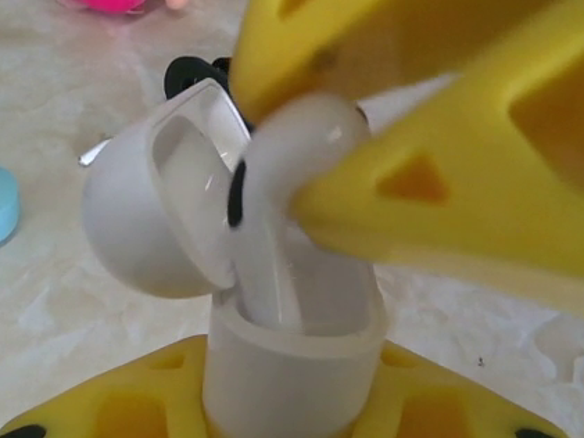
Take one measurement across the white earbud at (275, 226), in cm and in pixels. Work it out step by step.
Physical size: about 2.7 cm
Endpoints: (244, 315), (322, 93)
Size in pixels = sqrt((322 - 244)^2 + (315 - 93)^2) = 235 px
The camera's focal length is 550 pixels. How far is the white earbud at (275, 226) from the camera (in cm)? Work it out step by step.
Distance from the camera = focal length * physical size / size in pixels = 550 * 2.7 / 235 = 6.3 cm
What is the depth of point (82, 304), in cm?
24.5
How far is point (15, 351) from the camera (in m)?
0.22
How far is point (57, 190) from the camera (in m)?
0.29
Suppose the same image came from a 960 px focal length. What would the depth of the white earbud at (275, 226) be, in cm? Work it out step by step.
Distance from the camera = focal length * physical size / size in pixels = 960 * 2.7 / 235 = 11.0 cm
